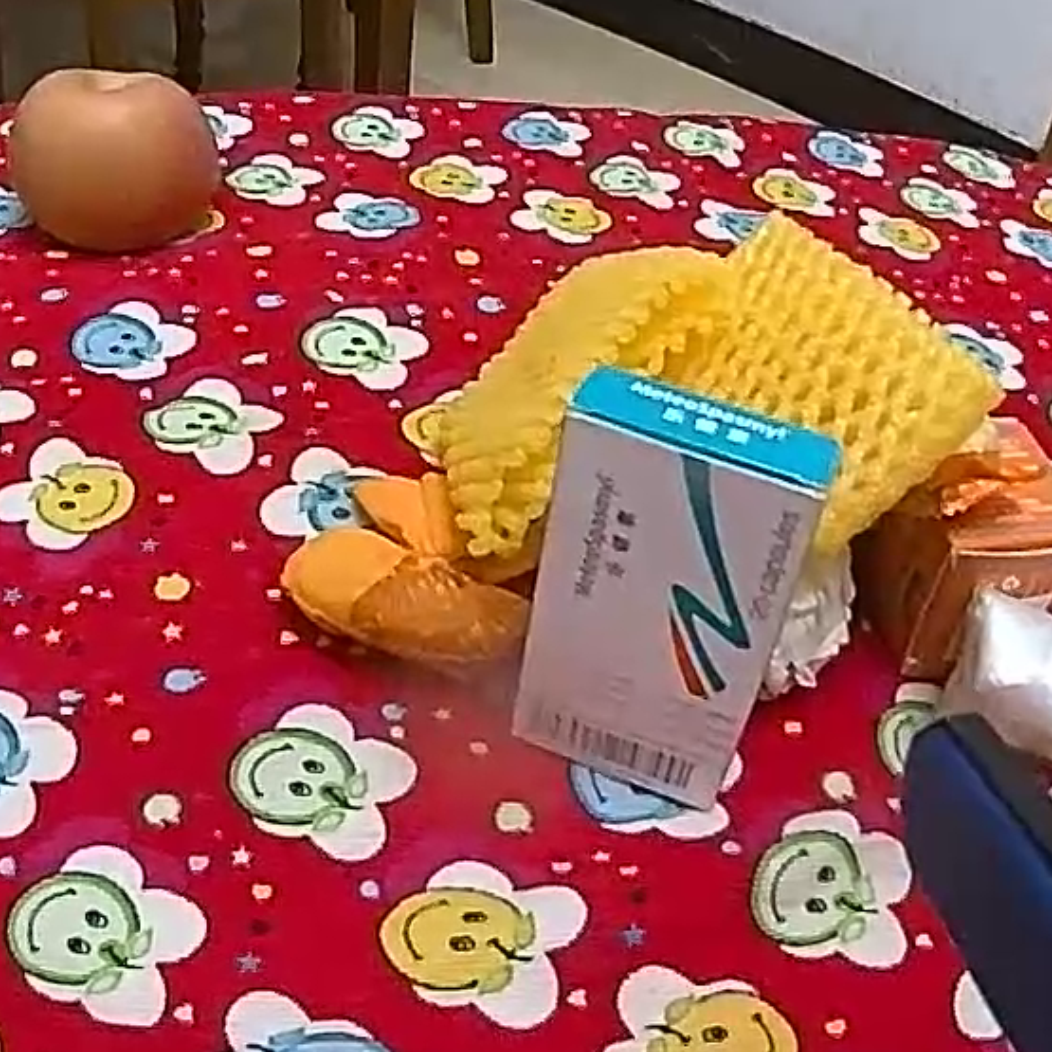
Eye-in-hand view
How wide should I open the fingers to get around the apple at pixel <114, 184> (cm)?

7.5 centimetres.

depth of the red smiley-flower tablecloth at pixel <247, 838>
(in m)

0.225 metres.

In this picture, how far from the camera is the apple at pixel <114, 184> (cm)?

38.8 centimetres.

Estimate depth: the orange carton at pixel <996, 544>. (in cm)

24.4 centimetres.

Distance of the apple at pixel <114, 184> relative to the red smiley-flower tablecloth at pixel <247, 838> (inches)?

9.4 inches.

